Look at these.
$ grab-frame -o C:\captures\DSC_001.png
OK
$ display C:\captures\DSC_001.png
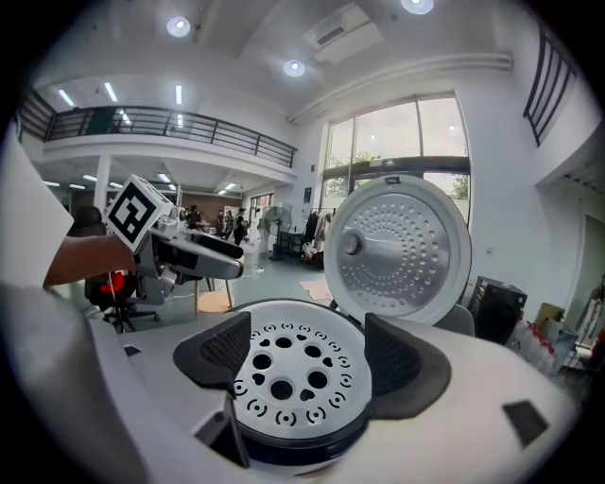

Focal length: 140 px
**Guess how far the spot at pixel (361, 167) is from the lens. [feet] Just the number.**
11.9

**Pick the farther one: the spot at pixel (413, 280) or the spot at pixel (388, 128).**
spot at pixel (388, 128)

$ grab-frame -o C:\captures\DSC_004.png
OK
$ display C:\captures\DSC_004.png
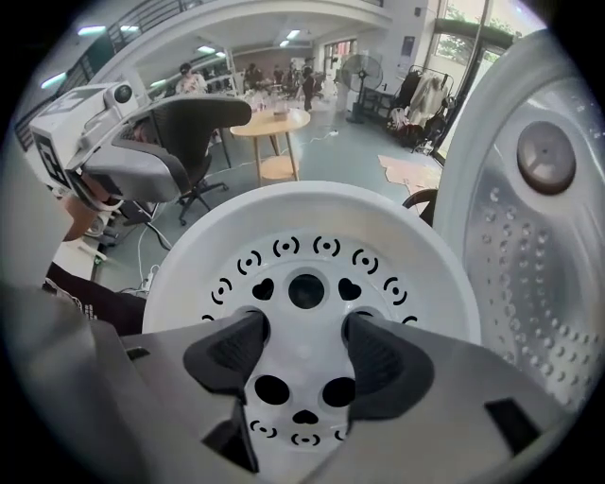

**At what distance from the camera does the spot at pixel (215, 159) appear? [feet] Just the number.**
6.9

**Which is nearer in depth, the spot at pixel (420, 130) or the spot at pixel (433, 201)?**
spot at pixel (433, 201)

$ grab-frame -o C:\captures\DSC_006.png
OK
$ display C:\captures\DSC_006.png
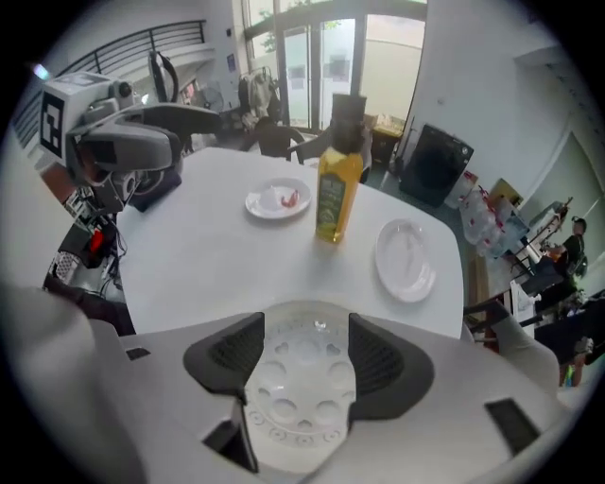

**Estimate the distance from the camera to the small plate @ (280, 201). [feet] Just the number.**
1.2

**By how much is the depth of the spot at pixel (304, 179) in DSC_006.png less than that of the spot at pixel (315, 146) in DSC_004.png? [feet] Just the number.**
6.3

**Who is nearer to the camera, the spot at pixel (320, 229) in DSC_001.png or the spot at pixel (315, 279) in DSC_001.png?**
spot at pixel (315, 279) in DSC_001.png

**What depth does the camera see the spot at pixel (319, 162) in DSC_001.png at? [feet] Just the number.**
14.5

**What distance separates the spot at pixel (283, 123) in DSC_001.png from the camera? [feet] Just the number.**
15.3

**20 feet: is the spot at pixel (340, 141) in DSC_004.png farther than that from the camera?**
no

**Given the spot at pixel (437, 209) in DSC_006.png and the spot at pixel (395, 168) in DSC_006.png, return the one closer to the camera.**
spot at pixel (437, 209) in DSC_006.png

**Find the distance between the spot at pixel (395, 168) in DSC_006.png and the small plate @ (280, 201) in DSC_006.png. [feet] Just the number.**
9.0

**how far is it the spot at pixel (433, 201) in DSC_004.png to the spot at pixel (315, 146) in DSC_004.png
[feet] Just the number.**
7.8

